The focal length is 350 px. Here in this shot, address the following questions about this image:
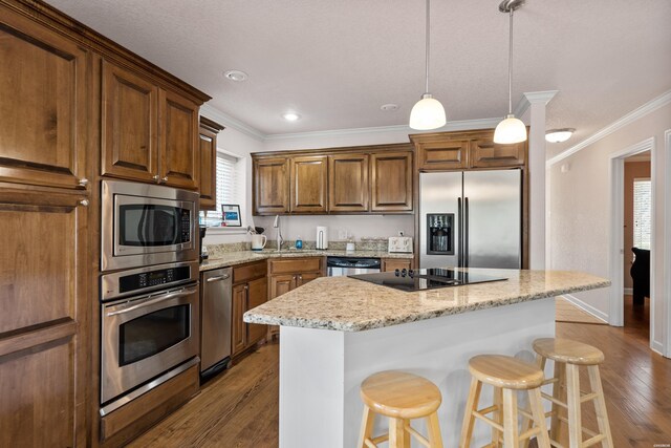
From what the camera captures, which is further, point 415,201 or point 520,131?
point 415,201

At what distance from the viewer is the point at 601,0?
6.32 feet

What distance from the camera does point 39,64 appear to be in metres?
1.58

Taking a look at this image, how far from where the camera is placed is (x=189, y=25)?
7.15 feet

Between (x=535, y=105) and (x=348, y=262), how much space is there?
237cm

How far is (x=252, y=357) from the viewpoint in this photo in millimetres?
3326

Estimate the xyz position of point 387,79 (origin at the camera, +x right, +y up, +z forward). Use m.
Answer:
(0.43, 1.20, 2.95)

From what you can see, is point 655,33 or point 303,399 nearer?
point 303,399

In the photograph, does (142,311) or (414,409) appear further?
(142,311)

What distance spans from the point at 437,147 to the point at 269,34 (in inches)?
82.9

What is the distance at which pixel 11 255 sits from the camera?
150 cm

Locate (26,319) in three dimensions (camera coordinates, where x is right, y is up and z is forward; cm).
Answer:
(-134, -41, 154)

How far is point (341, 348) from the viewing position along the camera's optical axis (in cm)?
130

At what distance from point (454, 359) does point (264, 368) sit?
1884mm

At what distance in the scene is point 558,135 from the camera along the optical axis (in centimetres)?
438

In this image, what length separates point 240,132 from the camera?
14.2 ft

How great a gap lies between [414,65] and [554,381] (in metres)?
2.25

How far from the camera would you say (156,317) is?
2197 mm

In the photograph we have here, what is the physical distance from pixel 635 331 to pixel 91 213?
5.43 metres

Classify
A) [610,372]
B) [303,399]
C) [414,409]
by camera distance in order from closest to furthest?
[414,409] → [303,399] → [610,372]

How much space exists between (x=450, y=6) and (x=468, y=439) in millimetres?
2198

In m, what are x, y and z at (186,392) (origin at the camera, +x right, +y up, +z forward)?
(-1.03, -1.17, 2.45)

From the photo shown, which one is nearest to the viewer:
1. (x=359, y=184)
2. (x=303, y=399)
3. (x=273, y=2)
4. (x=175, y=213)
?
(x=303, y=399)
